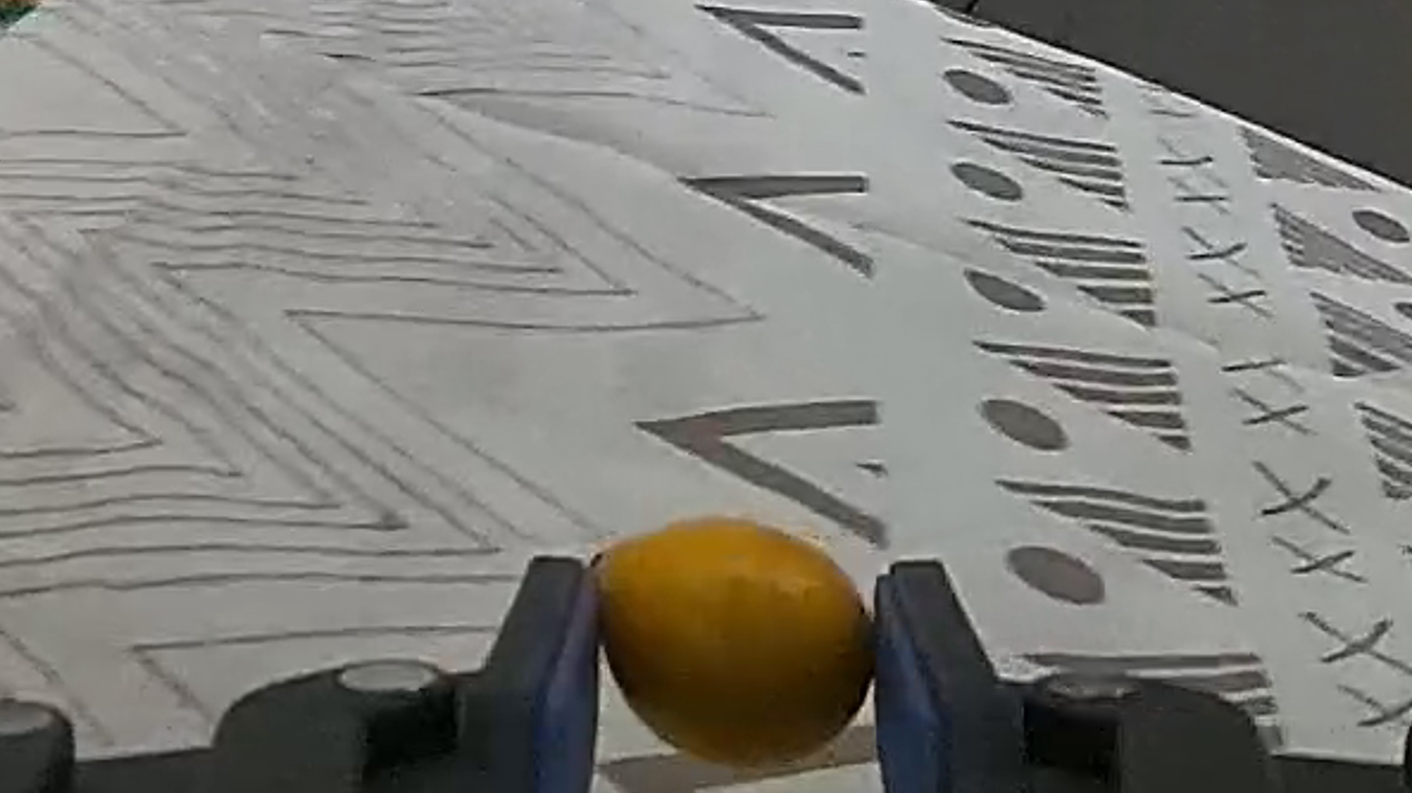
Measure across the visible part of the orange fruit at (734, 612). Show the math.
Physical size ≈ 1.9 cm
Opposite edges: (727, 518), (746, 767)
Size in pixels = sqrt((746 - 727)^2 + (767 - 518)^2) = 250 px
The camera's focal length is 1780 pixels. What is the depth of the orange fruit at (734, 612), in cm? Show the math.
Depth = focal length * physical size / size in pixels = 1780 * 1.9 / 250 = 13.5 cm
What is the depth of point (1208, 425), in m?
0.362
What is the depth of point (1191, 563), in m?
0.317
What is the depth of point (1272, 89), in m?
1.757
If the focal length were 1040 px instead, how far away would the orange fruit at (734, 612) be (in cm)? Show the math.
Depth = focal length * physical size / size in pixels = 1040 * 1.9 / 250 = 7.9 cm
